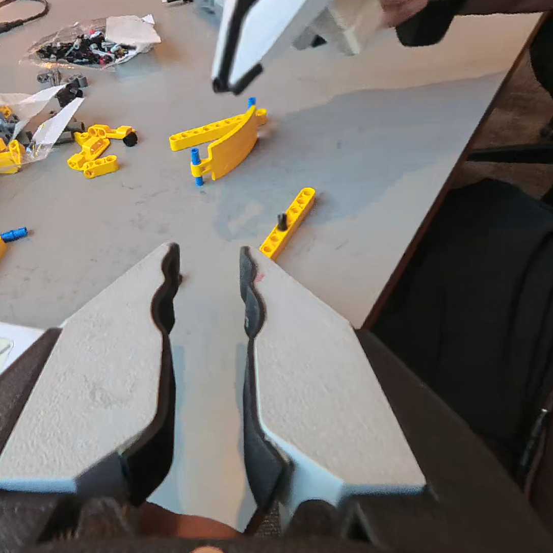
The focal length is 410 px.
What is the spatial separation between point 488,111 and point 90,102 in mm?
298

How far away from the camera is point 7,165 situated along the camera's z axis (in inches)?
10.16

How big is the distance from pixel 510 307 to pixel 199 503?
248 millimetres

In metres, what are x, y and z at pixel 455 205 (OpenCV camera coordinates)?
(0.142, -0.059, 0.373)

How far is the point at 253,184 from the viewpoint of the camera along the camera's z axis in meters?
0.26

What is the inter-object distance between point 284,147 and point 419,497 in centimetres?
24.7

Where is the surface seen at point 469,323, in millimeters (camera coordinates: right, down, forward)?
(124, 32, 300)

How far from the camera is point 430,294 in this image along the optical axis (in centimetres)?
31.7

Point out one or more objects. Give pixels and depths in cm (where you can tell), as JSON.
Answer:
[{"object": "curved yellow panel", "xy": [230, 142], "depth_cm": 25.1}, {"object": "yellow beam", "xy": [289, 221], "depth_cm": 22.4}, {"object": "flat grey counter", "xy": [384, 137], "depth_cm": 28.5}, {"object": "black cable", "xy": [12, 24]}]

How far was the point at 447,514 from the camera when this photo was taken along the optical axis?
6.4 cm

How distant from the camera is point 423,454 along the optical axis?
0.07 meters

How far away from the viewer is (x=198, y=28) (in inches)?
16.29

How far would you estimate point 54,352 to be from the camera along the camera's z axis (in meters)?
0.08

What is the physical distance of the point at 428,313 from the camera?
0.31 meters
